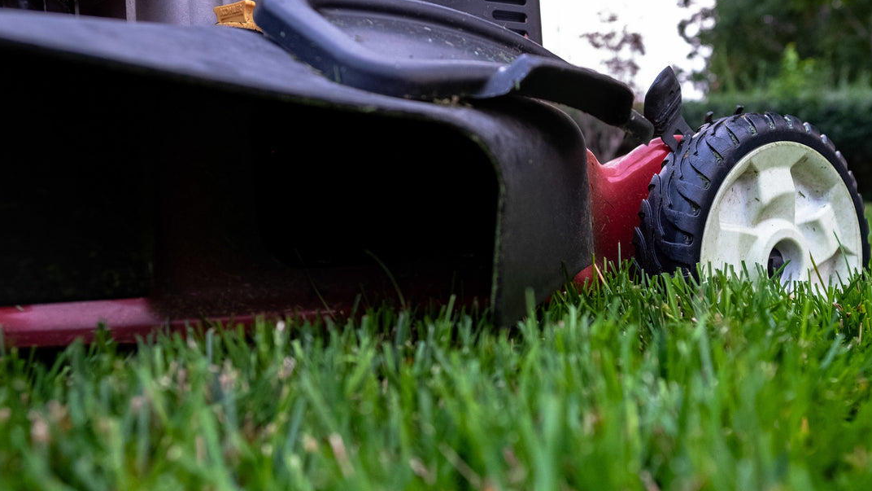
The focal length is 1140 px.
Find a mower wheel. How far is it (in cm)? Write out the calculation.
Location: (754, 206)
Endpoints: (644, 201), (861, 211)
Size in pixels = √((861 - 644)² + (211 - 201)²) = 217 px
Real size ≈ 19.3 cm
Depth = focal length × real size / size in pixels = 1140 × 19.3 / 217 = 101.4 cm
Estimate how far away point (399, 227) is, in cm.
97.2
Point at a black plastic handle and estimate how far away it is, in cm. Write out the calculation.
Location: (427, 50)
Endpoints: (255, 13), (632, 98)
Size in pixels = √((632 - 255)² + (98 - 13)²) = 386 px
Real size ≈ 26.3 cm
Depth = focal length × real size / size in pixels = 1140 × 26.3 / 386 = 77.7 cm
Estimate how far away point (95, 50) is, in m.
0.630
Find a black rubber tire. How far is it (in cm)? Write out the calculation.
Location: (705, 177)
Endpoints: (634, 235), (815, 130)
Size in pixels = √((815 - 634)² + (235 - 130)²) = 209 px
Real size ≈ 17.8 cm
Depth = focal length × real size / size in pixels = 1140 × 17.8 / 209 = 97.1 cm
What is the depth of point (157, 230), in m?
0.832
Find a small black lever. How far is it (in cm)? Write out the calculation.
Location: (666, 108)
Endpoints: (661, 72), (673, 151)
Size in pixels = √((673 - 661)² + (151 - 72)²) = 80 px
Real size ≈ 7.3 cm
Depth = focal length × real size / size in pixels = 1140 × 7.3 / 80 = 104.0 cm
